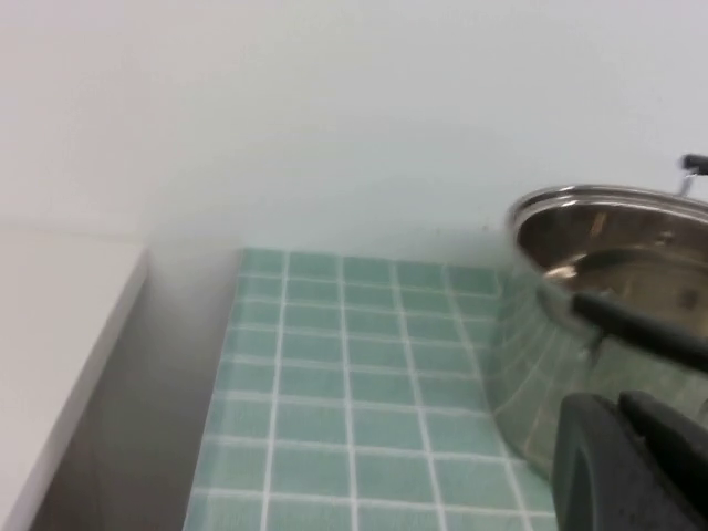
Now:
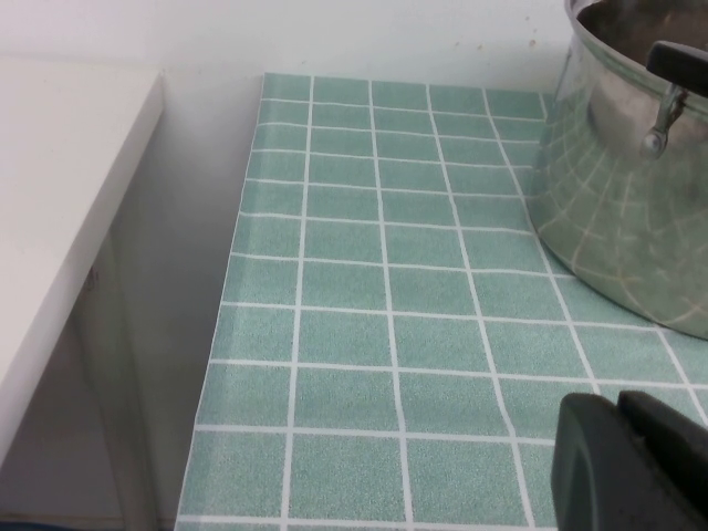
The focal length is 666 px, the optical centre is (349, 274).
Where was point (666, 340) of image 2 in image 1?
hidden
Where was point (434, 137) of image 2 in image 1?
[398, 314]
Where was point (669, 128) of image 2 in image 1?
[599, 345]
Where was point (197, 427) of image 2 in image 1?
out of view
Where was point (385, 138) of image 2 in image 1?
[353, 315]
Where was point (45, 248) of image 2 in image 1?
[28, 432]
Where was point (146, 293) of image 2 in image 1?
[113, 448]
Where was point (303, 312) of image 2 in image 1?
[272, 501]
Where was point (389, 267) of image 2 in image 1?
[355, 450]
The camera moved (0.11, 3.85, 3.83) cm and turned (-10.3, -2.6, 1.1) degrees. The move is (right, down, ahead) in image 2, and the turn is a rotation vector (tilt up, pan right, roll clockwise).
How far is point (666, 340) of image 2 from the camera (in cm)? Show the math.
In image 1: hidden, so can't triangulate
Depth ≈ 36.4 cm
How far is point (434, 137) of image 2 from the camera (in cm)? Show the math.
In image 1: (398, 314)
Lens distortion: small
With the camera's turn undone = (398, 314) rotated by (10.3, 2.6, -1.1) degrees = (429, 192)
Disparity in y = 192 - 137 = 55 px
Pixels from centre = 192 - 274 = -82 px
Depth = (focal length * move down - pixels from centre * move ahead) / disparity = (666 * 3.85 - (-82) * 3.83) / 55 = (2564.1 - (-314.06)) / 55 = 2878.16 / 55 = 52.3 cm
